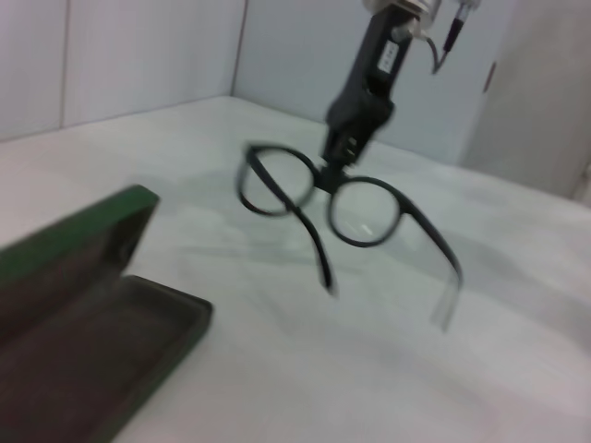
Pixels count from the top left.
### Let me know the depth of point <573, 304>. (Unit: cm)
~49.5 centimeters

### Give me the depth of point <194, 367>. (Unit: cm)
~31.6 centimeters

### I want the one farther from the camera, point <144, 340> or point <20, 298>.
Point <144, 340>

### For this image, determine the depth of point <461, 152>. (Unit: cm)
~83.5 centimeters

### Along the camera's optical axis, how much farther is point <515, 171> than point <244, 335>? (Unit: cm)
~125.2 centimeters

